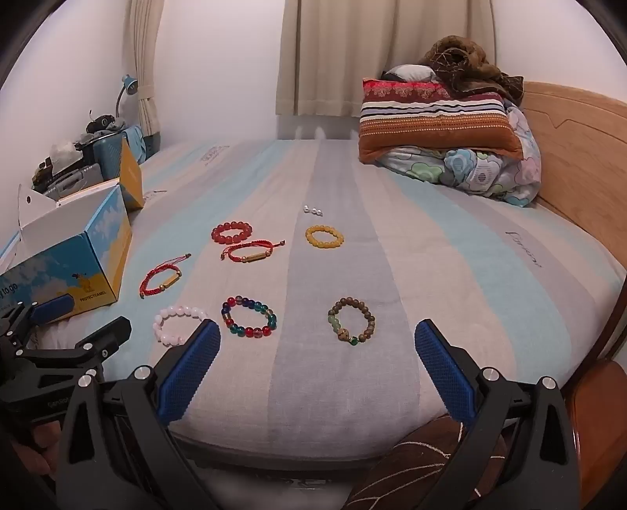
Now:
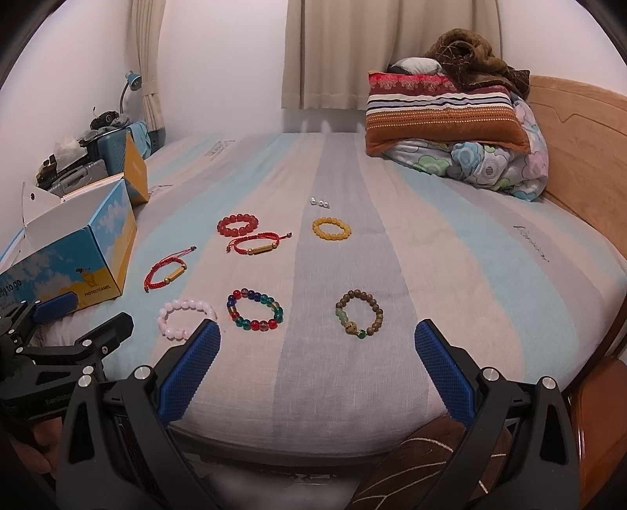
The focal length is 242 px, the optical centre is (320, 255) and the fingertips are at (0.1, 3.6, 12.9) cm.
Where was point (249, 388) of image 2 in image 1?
[246, 394]
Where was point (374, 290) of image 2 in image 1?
[366, 297]
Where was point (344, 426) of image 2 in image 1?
[339, 431]
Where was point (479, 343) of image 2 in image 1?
[471, 349]
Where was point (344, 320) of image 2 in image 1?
[336, 327]
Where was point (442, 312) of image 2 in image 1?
[435, 317]
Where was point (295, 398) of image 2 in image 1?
[290, 404]
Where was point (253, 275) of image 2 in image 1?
[248, 283]
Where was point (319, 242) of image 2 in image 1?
[313, 250]
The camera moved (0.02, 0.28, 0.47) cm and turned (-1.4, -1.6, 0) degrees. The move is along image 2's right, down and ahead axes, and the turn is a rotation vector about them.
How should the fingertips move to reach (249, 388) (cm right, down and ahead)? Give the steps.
Same point in image 1: (246, 394)
Lens distortion: too large to triangulate
Depth by eye ~ 19.1 cm
Right of the camera ~ -6.4 cm
Down from the camera ~ 12.1 cm
Offset = (right, down, depth) - fingertips = (-6.4, 12.1, 19.1) - (0.1, 3.6, 12.9) = (-6.5, 8.5, 6.2) cm
Between the fingers? no
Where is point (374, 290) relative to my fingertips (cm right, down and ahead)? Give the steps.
Same point in image 1: (366, 297)
Lens distortion: small
Corrected for the turn = (366, 297) rotated by (1.4, 1.6, 0) degrees = (373, 291)
Parallax in x = 373 - 374 = -1 px, too small to triangulate
Depth by eye ~ 29.6 cm
Right of the camera ~ 6.8 cm
Down from the camera ~ 4.3 cm
Offset = (right, down, depth) - fingertips = (6.8, 4.3, 29.6) - (0.1, 3.6, 12.9) = (6.7, 0.7, 16.7) cm
Between the fingers? no
